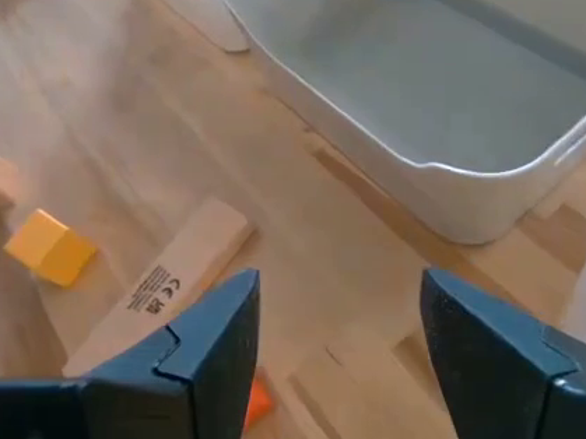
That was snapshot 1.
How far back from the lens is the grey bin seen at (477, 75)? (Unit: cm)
27.2 cm

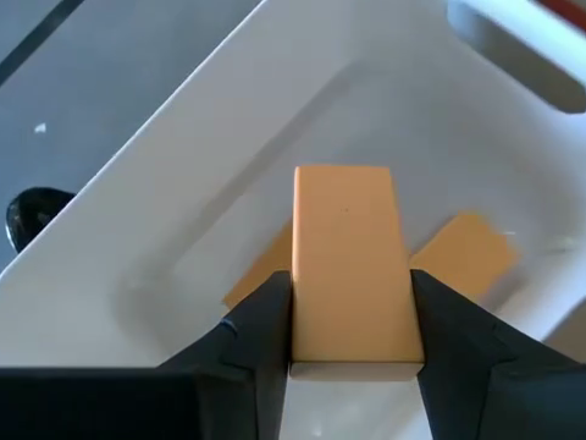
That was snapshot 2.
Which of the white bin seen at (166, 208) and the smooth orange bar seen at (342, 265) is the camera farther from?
the white bin

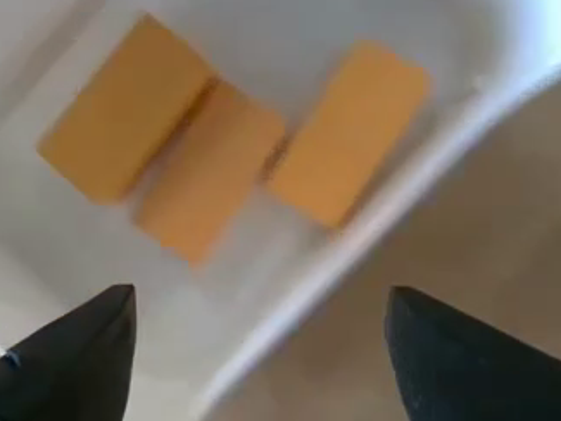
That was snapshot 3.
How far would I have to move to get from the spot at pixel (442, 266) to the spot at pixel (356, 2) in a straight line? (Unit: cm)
9.9 cm

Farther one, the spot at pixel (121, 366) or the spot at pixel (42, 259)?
the spot at pixel (42, 259)

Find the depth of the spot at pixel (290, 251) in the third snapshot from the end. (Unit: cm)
25.5 cm

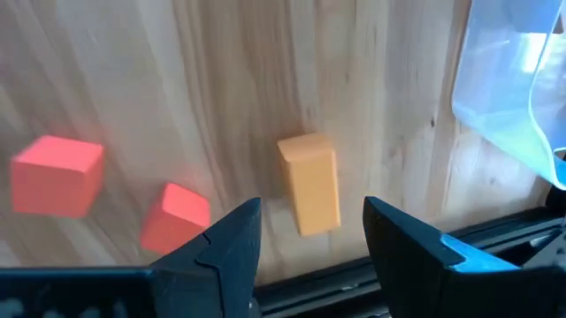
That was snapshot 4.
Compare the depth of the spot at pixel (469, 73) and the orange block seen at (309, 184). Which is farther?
the spot at pixel (469, 73)

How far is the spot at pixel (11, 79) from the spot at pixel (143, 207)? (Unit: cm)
9.6 cm

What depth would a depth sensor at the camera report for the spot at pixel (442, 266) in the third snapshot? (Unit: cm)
20.6 cm

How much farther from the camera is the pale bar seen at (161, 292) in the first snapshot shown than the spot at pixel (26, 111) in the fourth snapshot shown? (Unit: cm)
9.5 cm

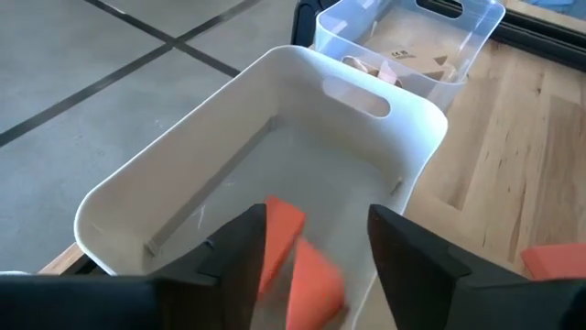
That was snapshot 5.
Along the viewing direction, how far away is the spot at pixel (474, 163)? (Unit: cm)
28.0 cm

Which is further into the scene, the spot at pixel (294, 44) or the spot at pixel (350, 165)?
the spot at pixel (294, 44)

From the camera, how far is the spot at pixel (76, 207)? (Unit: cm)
108.9 cm

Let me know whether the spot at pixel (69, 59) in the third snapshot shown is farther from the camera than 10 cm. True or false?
true

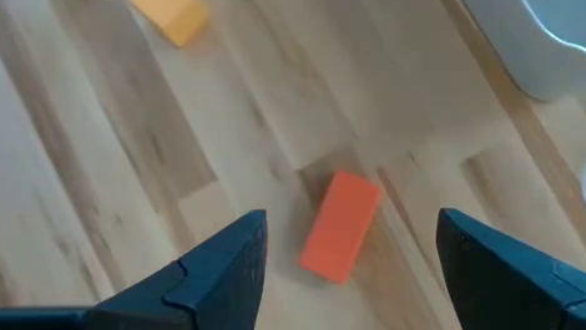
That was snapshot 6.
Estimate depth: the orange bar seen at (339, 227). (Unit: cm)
23.4 cm

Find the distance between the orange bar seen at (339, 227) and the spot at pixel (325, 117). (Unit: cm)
7.1 cm

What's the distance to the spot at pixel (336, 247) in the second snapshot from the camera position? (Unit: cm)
10.0 cm

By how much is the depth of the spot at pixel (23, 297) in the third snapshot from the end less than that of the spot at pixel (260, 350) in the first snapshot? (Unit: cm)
19.8 cm

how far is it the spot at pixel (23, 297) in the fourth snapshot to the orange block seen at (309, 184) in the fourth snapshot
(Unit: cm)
14.4 cm

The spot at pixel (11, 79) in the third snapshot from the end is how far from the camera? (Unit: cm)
14.1 cm

